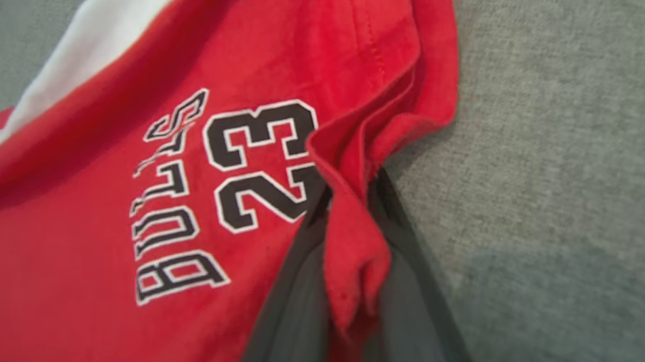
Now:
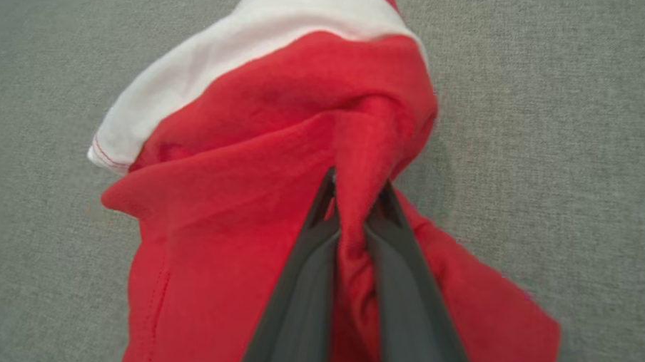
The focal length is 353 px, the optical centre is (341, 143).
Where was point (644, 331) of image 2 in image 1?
out of view
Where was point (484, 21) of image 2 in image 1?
out of view
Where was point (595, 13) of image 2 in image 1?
out of view
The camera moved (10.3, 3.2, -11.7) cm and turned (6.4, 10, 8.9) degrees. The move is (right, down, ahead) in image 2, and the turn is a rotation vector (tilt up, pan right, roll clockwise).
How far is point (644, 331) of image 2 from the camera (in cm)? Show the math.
In image 1: out of view, so can't triangulate
Depth by eye ~ 11.9 cm
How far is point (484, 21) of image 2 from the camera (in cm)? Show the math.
In image 1: out of view, so can't triangulate
Depth by eye ~ 18.4 cm
